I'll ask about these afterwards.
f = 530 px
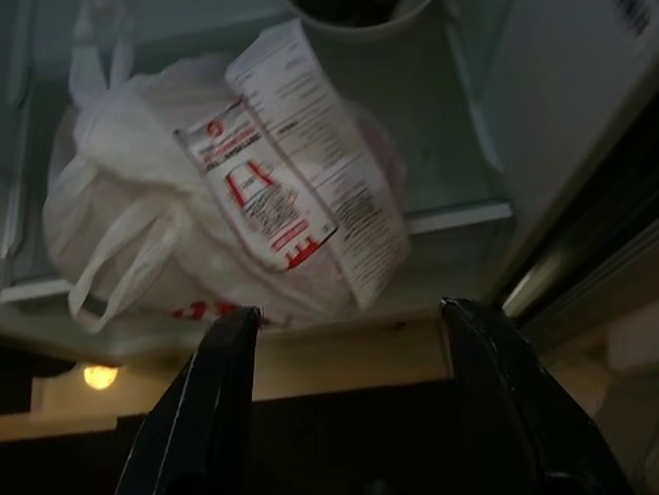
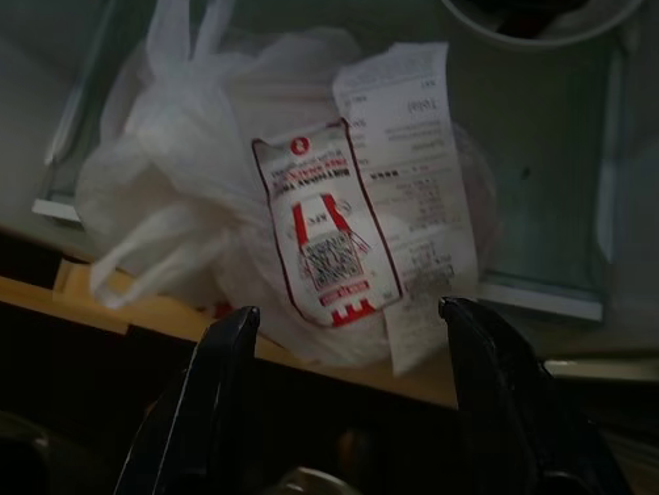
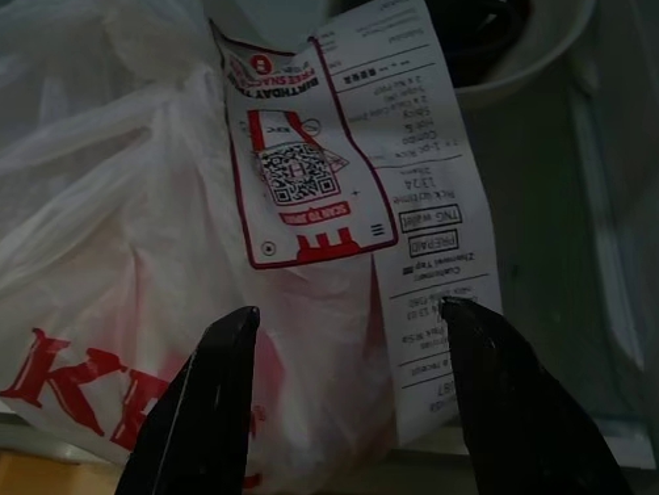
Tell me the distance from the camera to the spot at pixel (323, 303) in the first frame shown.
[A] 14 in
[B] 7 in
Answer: [A]
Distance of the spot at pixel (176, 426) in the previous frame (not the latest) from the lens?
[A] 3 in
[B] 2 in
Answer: [A]
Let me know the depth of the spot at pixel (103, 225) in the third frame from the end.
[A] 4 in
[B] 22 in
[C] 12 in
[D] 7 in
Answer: [C]
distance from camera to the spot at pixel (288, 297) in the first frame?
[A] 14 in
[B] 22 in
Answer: [A]
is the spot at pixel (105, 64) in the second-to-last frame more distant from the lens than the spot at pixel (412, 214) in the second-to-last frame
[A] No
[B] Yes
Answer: [B]
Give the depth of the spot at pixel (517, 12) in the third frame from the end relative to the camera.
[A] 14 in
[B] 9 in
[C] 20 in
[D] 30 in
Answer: [A]
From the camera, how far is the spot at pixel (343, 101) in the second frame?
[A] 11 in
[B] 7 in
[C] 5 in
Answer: [A]
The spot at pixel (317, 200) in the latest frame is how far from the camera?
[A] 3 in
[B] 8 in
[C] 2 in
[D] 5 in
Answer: [B]
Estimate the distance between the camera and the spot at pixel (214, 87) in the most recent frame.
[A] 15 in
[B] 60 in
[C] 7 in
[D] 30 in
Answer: [C]
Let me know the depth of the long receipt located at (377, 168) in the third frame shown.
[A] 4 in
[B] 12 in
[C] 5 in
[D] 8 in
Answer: [D]
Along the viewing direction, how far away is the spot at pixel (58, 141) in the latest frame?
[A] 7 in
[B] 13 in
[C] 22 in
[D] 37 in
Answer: [A]
